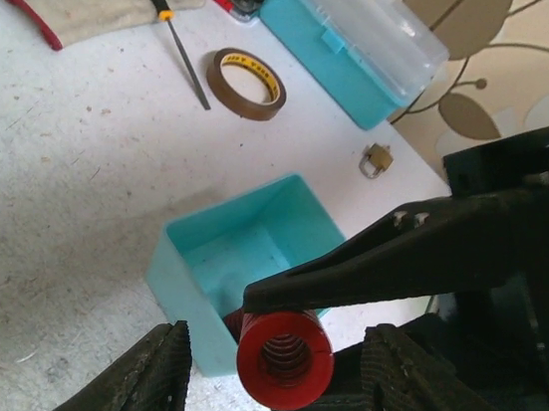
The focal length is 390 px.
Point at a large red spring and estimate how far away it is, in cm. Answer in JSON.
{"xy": [285, 356], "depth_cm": 11.1}
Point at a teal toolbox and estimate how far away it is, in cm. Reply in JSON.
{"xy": [352, 36], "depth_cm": 51.0}
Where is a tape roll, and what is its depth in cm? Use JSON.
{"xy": [243, 83], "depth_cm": 47.4}
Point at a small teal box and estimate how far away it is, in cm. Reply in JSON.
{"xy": [242, 255], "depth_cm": 34.8}
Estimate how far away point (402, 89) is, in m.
0.511
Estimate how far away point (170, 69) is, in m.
0.422
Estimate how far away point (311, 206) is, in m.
0.339
